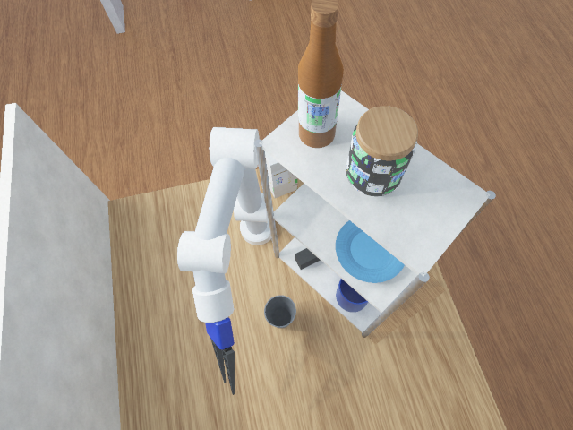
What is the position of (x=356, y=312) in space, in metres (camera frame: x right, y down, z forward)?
(0.190, 0.263, 1.054)

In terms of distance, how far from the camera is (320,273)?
1103 millimetres

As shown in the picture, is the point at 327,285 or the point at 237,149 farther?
the point at 327,285

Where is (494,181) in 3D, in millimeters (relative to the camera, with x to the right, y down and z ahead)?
(1098, -177, 2023)

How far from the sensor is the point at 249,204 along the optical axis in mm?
954

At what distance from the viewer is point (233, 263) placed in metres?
1.137

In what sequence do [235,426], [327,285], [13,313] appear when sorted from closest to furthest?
[13,313], [235,426], [327,285]

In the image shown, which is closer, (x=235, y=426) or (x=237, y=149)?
(x=237, y=149)

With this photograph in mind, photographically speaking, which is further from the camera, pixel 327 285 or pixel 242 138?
pixel 327 285

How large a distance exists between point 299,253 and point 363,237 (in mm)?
273

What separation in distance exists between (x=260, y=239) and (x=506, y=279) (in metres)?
1.317

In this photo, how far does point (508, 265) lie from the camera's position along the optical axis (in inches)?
72.06

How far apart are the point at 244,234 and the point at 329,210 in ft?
1.117

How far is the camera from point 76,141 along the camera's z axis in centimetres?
220.7

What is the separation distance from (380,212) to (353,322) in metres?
0.551

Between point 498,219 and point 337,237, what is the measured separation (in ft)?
4.768

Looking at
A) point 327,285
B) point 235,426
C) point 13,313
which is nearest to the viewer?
point 13,313

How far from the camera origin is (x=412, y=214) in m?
0.574

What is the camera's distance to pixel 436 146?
212.6 cm

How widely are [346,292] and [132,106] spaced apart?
1816mm

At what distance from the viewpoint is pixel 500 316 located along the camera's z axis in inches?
68.22

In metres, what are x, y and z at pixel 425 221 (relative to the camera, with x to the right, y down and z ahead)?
(0.204, 0.010, 0.568)

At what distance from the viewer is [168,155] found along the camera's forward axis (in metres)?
2.153
